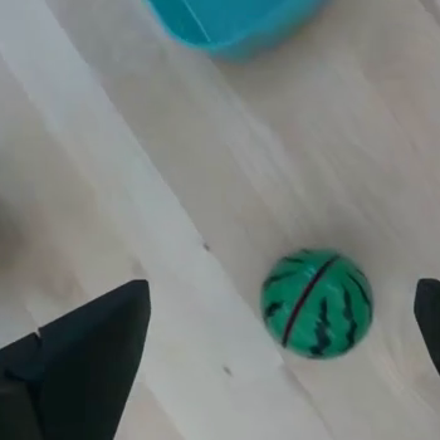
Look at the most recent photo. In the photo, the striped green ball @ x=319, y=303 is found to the right of the gripper.
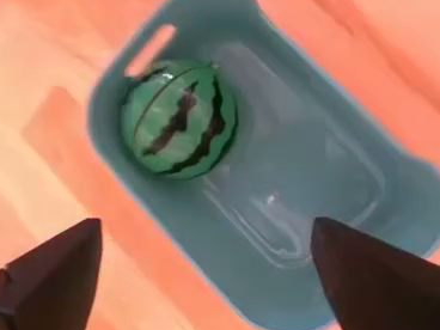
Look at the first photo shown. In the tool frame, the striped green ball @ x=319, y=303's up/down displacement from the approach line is 4.6 centimetres down.
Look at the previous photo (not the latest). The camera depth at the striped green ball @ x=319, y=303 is 19.8 centimetres.
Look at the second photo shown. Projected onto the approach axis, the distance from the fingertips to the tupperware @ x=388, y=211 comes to 8.0 centimetres.
